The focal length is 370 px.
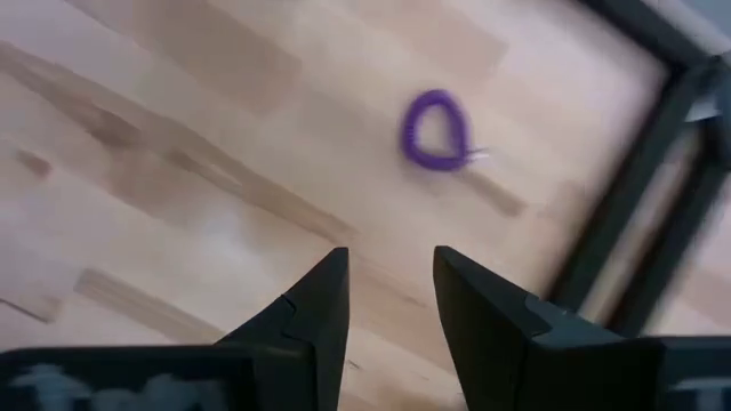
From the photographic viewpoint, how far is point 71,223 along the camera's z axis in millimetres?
224

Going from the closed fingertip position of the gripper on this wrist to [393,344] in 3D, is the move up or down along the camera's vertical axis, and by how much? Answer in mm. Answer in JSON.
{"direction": "down", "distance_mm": 80}

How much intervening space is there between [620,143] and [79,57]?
1.207 ft

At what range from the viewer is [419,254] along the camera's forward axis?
10.14 inches

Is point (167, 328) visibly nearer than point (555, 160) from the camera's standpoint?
Yes

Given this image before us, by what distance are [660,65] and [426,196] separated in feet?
0.666

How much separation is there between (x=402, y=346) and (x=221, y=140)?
0.184m

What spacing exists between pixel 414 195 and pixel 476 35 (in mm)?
118

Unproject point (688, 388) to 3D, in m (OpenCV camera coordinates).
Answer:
(0.032, 0.018, 0.036)

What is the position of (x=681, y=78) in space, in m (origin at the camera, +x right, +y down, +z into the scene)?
(0.227, -0.089, 0.264)

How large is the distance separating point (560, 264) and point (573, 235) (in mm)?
23

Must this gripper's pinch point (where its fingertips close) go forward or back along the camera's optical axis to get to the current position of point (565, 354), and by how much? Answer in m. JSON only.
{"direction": "back", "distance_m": 0.057}

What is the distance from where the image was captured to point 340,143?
24.6 cm

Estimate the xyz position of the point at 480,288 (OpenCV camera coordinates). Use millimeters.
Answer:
(25, 18, 79)

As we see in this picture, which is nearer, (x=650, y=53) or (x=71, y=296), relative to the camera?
(x=71, y=296)

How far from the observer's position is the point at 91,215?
0.226 m

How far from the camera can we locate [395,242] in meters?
0.255

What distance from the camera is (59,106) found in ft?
0.722

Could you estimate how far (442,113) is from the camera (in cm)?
25.4

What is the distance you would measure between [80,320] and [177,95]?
0.152 meters

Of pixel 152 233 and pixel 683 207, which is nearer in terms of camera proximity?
pixel 152 233

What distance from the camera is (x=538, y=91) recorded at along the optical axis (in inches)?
10.35

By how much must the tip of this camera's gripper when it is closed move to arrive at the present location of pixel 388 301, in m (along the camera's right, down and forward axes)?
(0.007, 0.050, 0.147)

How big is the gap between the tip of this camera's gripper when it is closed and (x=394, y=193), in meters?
0.146

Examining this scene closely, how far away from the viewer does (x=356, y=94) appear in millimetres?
245
